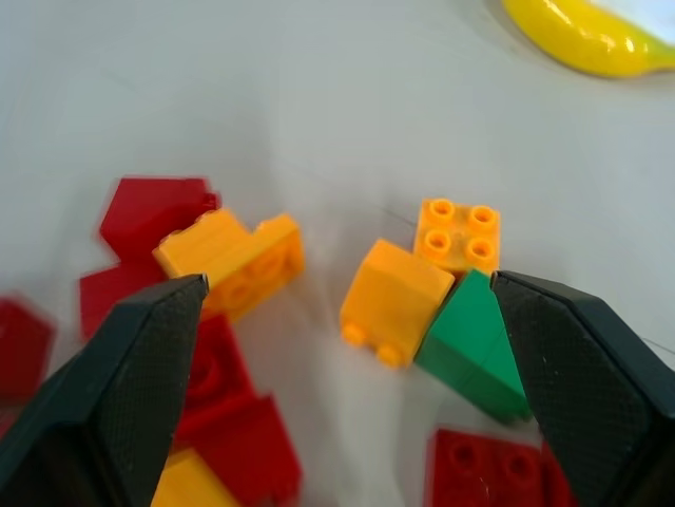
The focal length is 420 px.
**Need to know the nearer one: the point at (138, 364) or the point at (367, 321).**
the point at (138, 364)

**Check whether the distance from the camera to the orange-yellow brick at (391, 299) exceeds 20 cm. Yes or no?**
no

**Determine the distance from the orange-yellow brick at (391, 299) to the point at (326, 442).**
about 4.9 cm

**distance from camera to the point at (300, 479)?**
about 11.3 cm

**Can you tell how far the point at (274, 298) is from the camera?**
about 15.8 cm

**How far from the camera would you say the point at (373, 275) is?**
about 13.3 cm

